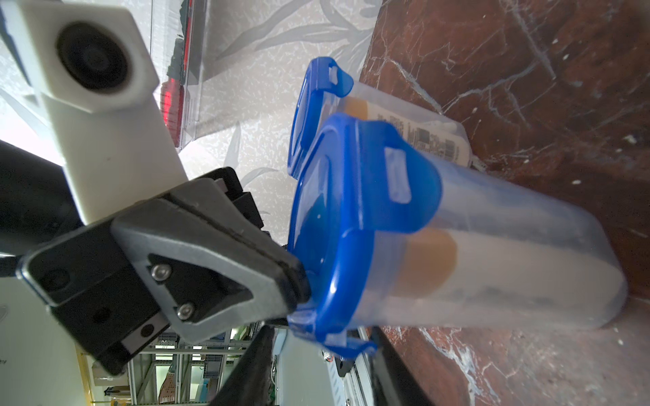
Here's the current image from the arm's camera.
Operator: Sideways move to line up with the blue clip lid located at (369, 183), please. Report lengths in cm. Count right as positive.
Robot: +1.3
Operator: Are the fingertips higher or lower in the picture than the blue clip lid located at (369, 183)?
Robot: lower
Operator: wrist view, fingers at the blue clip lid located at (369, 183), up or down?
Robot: up
